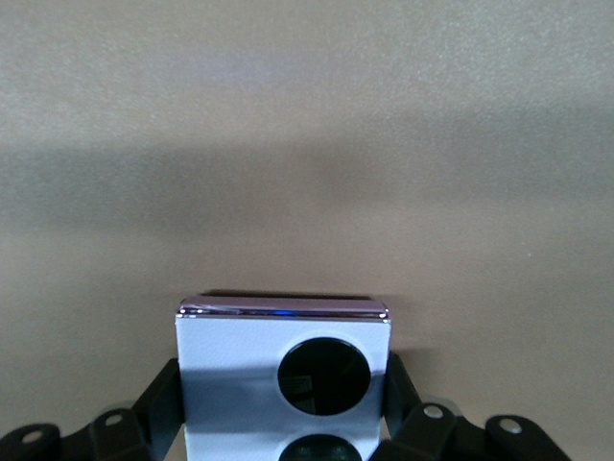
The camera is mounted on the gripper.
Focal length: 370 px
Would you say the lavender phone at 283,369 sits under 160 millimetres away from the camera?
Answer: yes
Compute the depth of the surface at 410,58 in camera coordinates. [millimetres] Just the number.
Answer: 115
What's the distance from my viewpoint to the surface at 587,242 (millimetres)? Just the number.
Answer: 129
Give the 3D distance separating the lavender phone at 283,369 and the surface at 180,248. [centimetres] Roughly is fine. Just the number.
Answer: 6
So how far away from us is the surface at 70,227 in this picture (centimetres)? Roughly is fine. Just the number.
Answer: 13
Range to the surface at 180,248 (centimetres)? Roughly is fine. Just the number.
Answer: 13
